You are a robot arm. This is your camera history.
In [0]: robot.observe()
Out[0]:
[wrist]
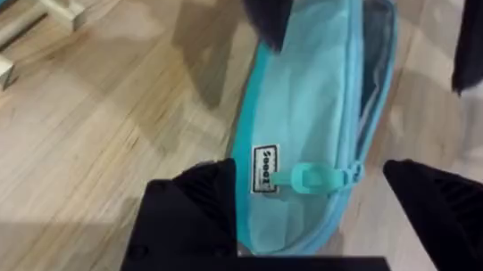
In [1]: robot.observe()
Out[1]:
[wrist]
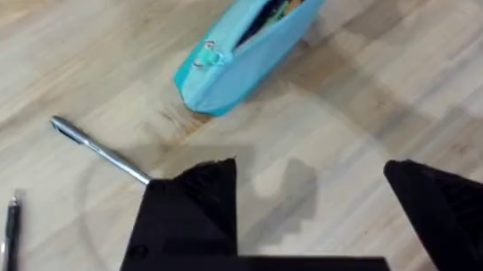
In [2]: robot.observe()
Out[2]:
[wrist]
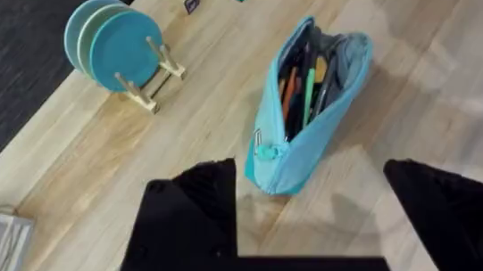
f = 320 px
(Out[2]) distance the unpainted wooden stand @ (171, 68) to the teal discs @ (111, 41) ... 0.094 metres
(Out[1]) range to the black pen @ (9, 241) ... 0.340 metres
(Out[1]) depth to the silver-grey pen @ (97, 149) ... 0.372 metres
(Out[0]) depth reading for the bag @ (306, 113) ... 0.204 metres
